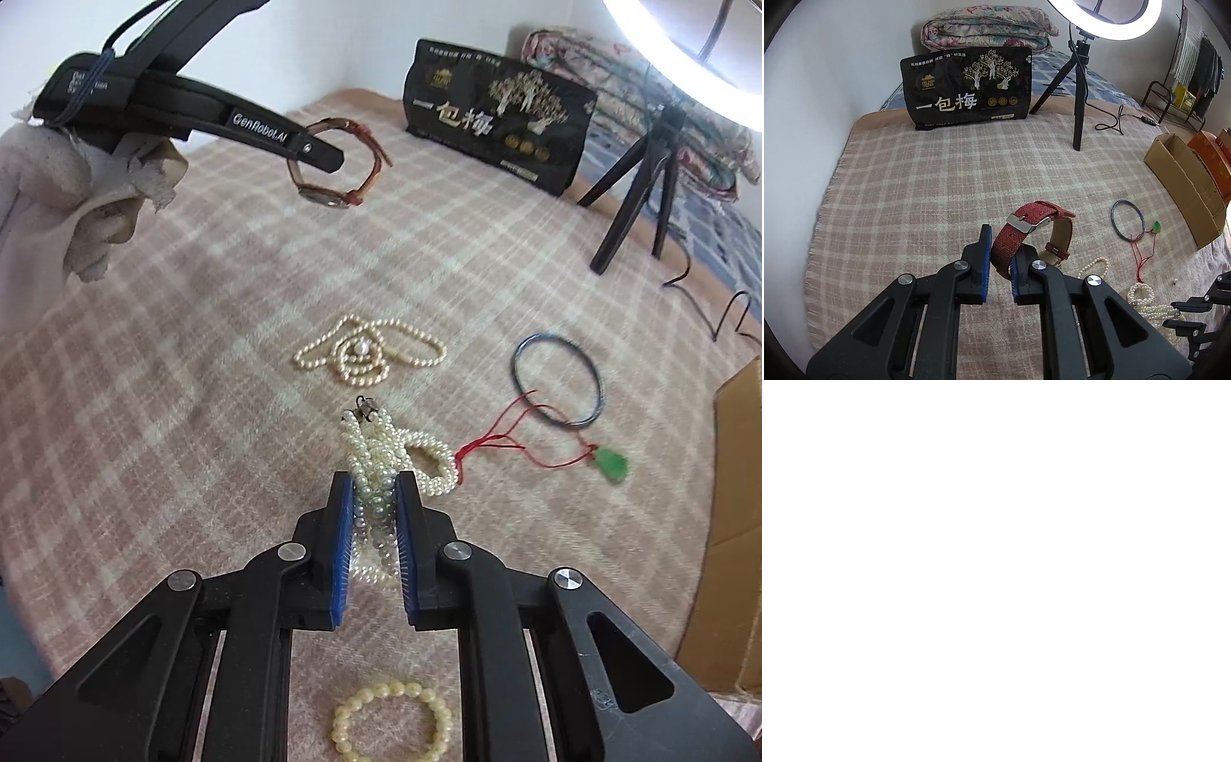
estimated depth of the black snack bag near (968, 87) (cm)	28.1
3D distance between the folded quilt near (988, 29) and the black snack bag near (968, 87) (cm)	73.6
the folded quilt near (988, 29) camera range (cm)	66.9
camera-to-point at (972, 250) distance (cm)	9.3
which nearer the point at (1105, 255) vs the point at (1014, 269)	point at (1014, 269)
